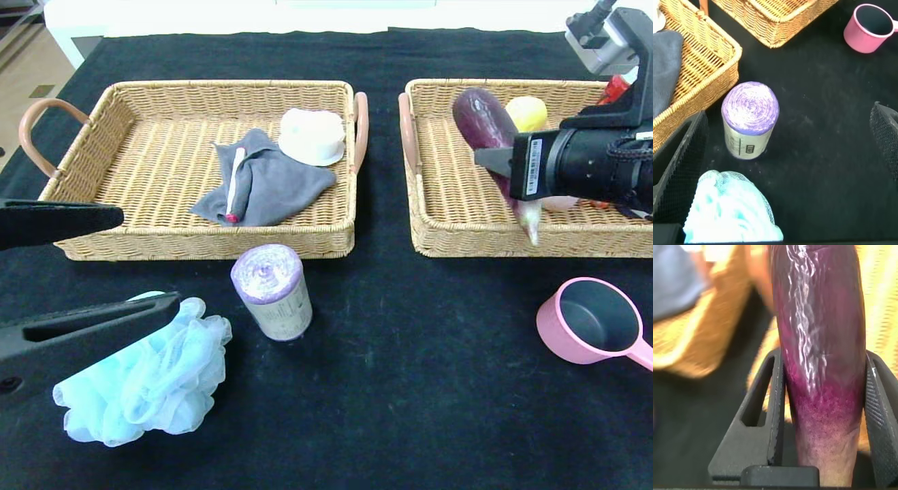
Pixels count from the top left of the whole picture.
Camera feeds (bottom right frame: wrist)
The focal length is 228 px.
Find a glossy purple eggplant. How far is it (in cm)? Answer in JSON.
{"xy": [820, 343], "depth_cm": 9.7}
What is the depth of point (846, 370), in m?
0.101
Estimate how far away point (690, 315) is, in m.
0.305
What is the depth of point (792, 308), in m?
0.097
